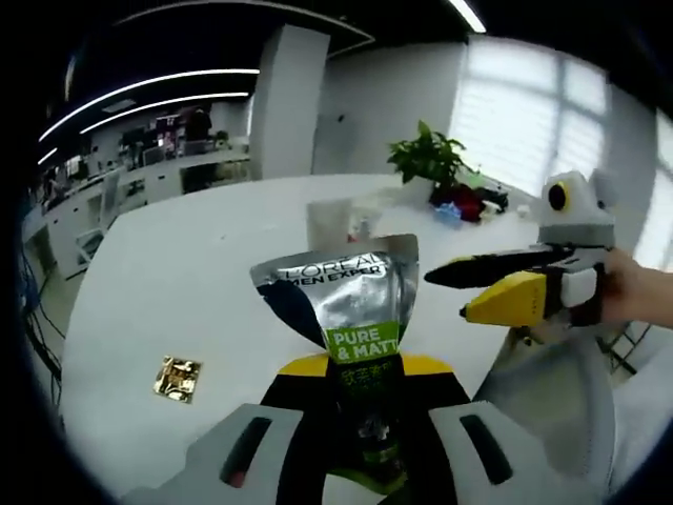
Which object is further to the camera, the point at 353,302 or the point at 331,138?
the point at 331,138

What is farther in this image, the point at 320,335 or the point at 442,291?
the point at 442,291

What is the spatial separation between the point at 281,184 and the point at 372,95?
2298 mm

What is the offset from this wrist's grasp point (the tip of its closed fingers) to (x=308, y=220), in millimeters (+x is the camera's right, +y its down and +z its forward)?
(-46, -89, 91)

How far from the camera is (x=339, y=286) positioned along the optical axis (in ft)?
0.394

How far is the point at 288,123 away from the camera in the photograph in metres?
2.267

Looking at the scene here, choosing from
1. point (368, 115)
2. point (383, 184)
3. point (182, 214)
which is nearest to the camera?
point (182, 214)

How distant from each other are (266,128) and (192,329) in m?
2.620

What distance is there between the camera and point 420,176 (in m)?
0.861

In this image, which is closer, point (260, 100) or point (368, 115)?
point (260, 100)

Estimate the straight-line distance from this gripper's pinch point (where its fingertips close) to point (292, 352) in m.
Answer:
0.179

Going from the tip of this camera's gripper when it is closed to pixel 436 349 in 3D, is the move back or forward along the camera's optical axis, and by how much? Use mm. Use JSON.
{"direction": "forward", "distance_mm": 178}

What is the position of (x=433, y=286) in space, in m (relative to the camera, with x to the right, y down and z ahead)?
(0.157, 0.056, 0.443)

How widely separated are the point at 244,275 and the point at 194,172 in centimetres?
302.5

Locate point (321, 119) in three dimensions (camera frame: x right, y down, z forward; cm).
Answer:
(-58.2, -221.6, 298.7)

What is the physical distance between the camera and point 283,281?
0.128 meters

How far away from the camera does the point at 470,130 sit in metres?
1.772

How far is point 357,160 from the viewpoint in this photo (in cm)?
284.9

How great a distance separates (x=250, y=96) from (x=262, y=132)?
3.319 m

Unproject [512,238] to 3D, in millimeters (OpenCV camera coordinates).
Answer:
(702, -97, 833)

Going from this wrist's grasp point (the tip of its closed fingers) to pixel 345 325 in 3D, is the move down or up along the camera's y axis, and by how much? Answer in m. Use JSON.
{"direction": "up", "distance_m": 0.019}

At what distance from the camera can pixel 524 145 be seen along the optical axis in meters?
1.444

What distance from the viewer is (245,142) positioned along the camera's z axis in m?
3.741

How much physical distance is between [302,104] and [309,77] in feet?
1.286

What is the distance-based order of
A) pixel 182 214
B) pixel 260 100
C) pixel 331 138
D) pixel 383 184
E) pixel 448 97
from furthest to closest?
pixel 331 138
pixel 260 100
pixel 448 97
pixel 383 184
pixel 182 214

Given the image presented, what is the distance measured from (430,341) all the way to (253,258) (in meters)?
0.379

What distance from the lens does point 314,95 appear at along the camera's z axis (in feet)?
7.295
